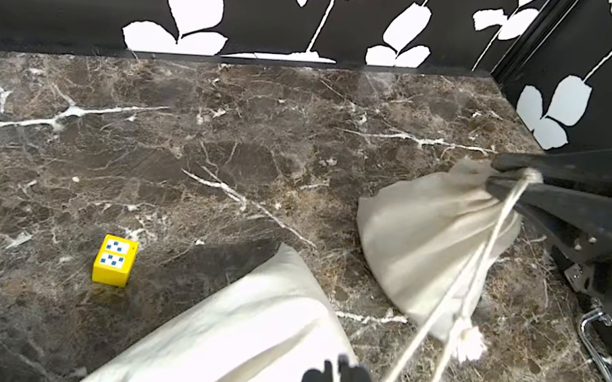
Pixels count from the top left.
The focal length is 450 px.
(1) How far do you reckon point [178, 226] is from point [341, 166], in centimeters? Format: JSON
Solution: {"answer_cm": 22.8}
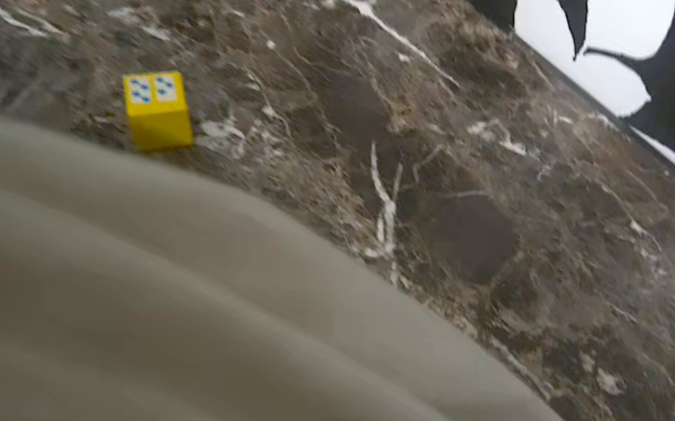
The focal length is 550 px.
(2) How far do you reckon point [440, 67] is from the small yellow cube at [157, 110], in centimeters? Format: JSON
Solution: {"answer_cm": 20.0}
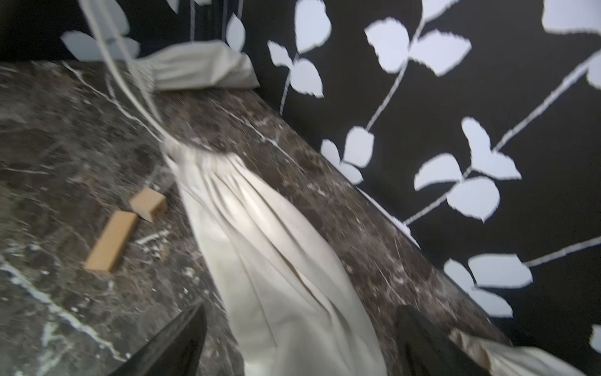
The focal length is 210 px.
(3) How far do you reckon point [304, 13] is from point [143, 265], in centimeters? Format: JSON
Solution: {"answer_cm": 53.7}
